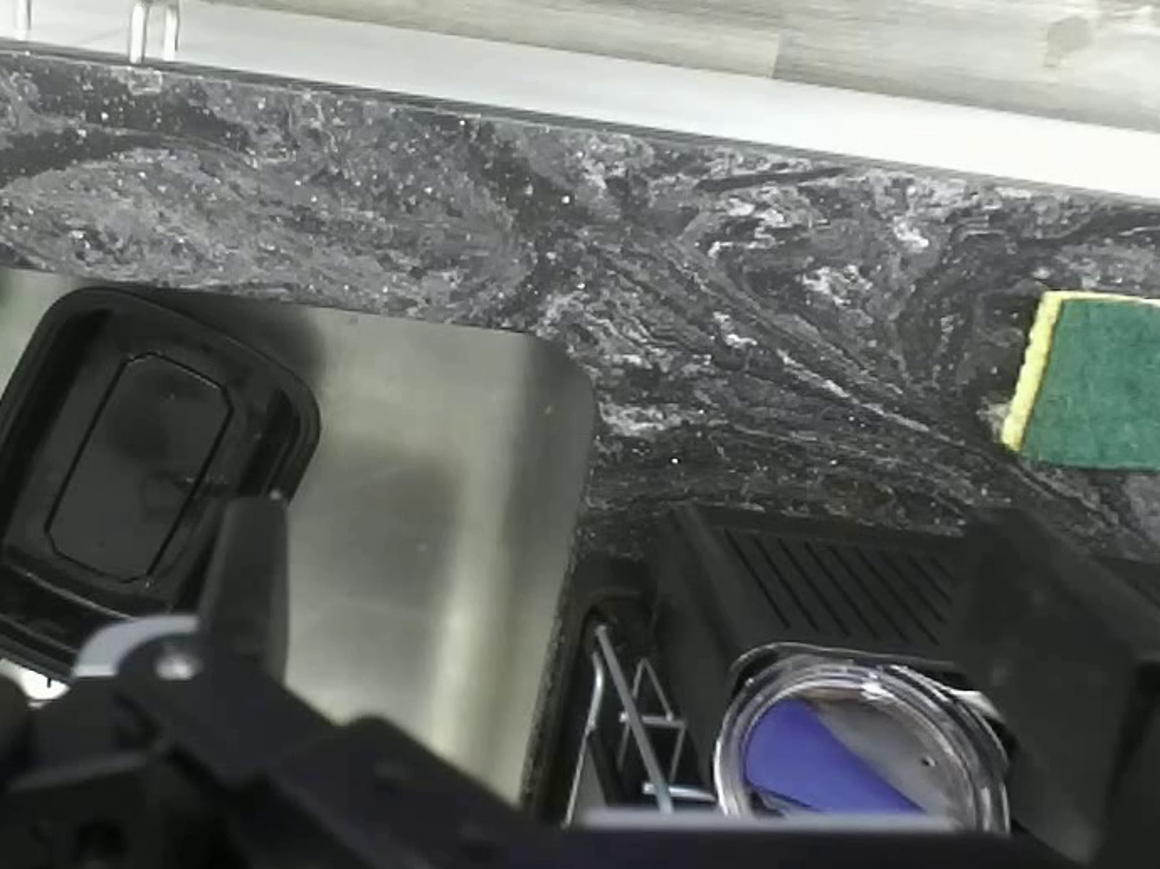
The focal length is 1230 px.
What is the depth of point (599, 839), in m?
0.08
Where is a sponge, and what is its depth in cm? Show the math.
Pixel: (1130, 362)
Edges: (1118, 467), (1134, 298)
Size in the image = sqrt((1134 - 1118)^2 + (467 - 298)^2) = 170 px
Real size: about 7.3 cm
Depth = focal length * real size / size in the image = 1230 * 7.3 / 170 = 52.8 cm
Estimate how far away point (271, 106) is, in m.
0.48
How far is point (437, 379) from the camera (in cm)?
66.1
